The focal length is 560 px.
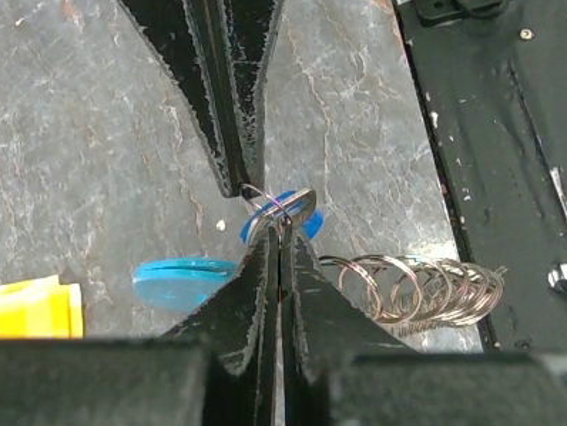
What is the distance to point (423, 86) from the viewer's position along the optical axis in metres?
0.381

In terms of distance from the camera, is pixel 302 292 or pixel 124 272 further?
pixel 124 272

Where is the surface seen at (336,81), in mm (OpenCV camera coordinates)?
(39, -95, 399)

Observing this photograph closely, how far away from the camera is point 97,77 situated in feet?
1.482

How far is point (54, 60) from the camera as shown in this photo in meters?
0.468

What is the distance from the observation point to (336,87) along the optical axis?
398mm

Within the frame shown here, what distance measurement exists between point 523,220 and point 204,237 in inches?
8.14

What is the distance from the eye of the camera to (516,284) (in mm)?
331

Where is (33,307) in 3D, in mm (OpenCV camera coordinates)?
(-173, 65, 392)

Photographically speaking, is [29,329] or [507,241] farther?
[29,329]

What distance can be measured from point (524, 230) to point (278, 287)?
272mm

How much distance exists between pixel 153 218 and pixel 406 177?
18.0 centimetres

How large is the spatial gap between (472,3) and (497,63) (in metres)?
0.048

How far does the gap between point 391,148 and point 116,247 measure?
8.07 inches

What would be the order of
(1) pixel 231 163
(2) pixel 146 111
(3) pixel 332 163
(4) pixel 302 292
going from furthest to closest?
(2) pixel 146 111
(3) pixel 332 163
(1) pixel 231 163
(4) pixel 302 292

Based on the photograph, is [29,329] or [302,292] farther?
[29,329]

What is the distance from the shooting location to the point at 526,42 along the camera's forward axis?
1.213 ft

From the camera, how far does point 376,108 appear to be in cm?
38.6

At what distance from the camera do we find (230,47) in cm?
11.3

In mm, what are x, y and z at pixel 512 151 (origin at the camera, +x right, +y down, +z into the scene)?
(146, -39, 353)

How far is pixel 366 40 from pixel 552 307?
219 mm

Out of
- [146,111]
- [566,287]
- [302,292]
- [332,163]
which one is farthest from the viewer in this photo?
[146,111]

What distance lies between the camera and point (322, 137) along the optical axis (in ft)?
1.276
